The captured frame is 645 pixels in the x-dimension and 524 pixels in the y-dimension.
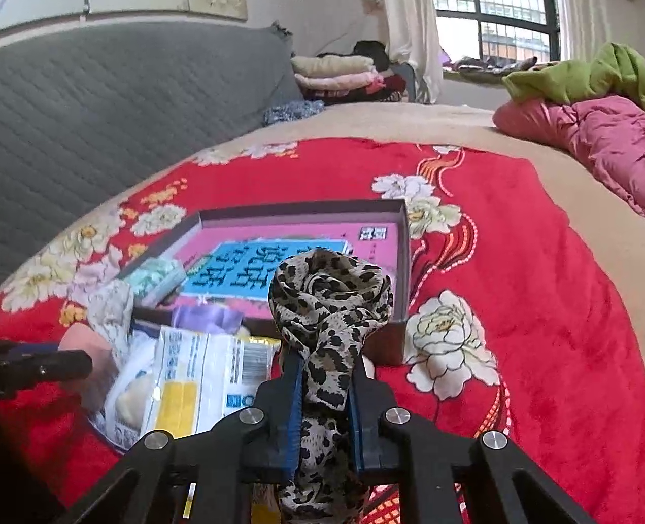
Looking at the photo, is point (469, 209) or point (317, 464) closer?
point (317, 464)

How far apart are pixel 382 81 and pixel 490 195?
1.69 m

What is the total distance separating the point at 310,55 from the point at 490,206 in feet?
8.06

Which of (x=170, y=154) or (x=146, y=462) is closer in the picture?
(x=146, y=462)

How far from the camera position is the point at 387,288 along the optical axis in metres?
0.13

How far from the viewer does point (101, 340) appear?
0.18 m

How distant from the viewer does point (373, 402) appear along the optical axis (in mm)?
84

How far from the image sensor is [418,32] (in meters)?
2.00

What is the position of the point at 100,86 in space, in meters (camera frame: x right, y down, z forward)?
(-0.625, -0.502, 0.614)

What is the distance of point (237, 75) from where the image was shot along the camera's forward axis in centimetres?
120.2

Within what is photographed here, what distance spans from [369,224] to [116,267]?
0.36m

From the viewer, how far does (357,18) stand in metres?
2.16

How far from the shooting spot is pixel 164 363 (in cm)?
16.3

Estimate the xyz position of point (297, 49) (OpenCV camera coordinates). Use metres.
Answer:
(-0.209, -1.747, 2.140)

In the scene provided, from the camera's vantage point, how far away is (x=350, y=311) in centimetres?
11.3

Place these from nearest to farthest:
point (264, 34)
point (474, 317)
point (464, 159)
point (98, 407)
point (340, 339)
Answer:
1. point (340, 339)
2. point (98, 407)
3. point (474, 317)
4. point (464, 159)
5. point (264, 34)

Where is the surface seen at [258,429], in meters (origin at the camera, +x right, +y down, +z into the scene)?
(-0.017, 0.042, 0.070)

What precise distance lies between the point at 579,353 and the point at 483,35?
12.339 feet

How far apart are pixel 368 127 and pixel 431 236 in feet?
2.54

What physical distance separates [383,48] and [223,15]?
57.48 inches

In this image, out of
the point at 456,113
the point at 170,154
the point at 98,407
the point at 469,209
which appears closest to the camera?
the point at 98,407

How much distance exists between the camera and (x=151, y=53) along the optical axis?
764mm
